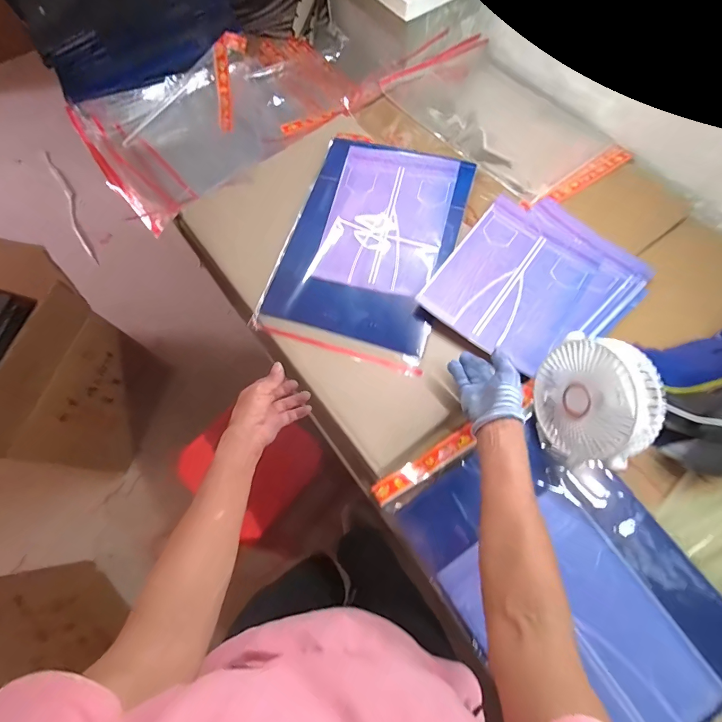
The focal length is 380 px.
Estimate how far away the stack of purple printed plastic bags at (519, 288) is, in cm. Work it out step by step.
Edges: (468, 232), (608, 333)
True size ≈ 28.7 cm
Apparent size = sqrt((608 - 468)^2 + (333 - 232)^2) = 173 px
Depth = focal length * true size / apparent size = 380 * 28.7 / 173 = 63.0 cm
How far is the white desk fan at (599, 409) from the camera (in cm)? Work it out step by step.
Edges: (580, 331), (580, 465)
True size ≈ 16.8 cm
Apparent size = 465 - 331 = 134 px
Depth = focal length * true size / apparent size = 380 * 16.8 / 134 = 47.6 cm
